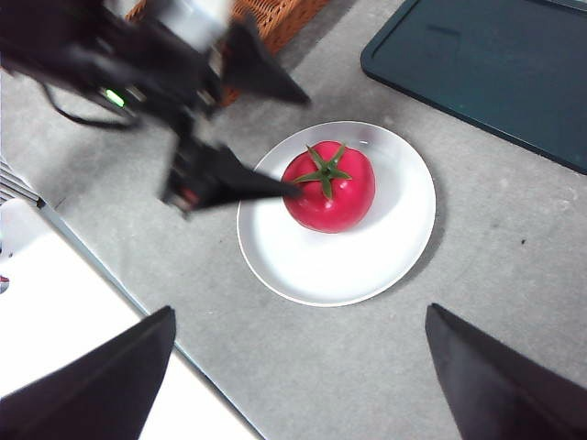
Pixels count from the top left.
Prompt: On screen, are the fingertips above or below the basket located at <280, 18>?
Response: below

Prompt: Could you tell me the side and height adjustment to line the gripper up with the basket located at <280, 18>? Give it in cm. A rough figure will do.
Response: 2 cm to the left / 11 cm up

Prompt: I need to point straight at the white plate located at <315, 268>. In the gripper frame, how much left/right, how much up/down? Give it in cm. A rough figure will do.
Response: 1 cm to the right / 11 cm down

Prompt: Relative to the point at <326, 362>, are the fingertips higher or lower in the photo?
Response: higher

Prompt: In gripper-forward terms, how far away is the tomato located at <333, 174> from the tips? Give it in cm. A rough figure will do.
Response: approximately 22 cm

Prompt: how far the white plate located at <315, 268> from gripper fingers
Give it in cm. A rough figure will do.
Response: approximately 25 cm

